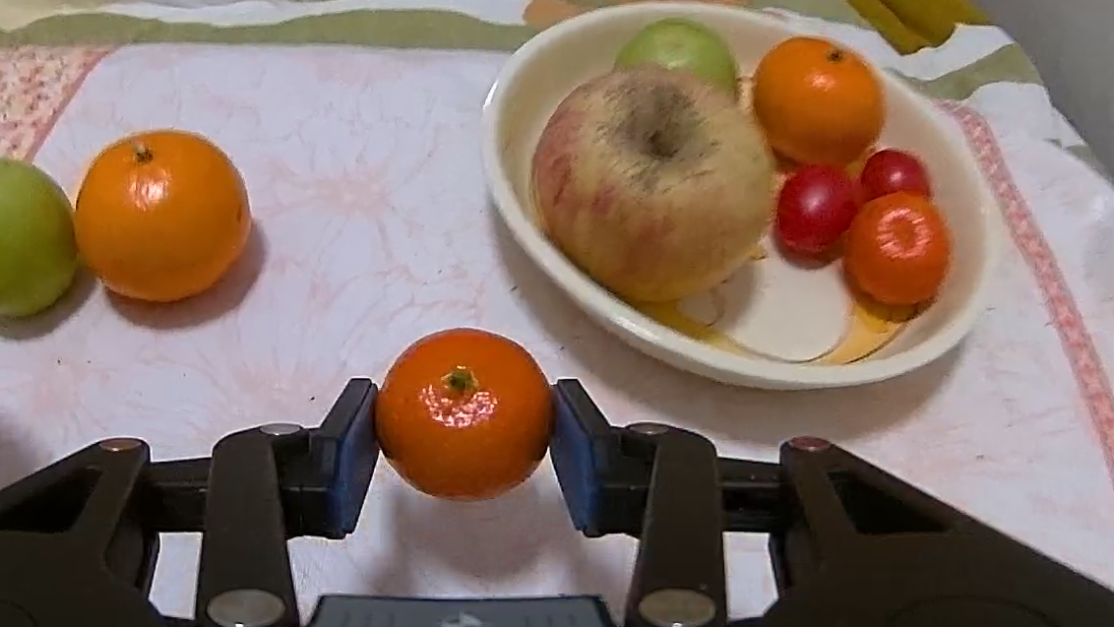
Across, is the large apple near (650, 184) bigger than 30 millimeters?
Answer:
yep
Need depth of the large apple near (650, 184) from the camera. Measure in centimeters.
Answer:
~19.2 centimeters
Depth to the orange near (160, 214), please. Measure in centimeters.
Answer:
~21.5 centimeters
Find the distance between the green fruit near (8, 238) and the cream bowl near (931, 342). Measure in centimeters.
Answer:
~29.3 centimeters
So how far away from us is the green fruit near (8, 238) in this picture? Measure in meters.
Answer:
~0.211 meters
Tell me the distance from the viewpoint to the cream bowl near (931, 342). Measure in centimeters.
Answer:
~18.5 centimeters
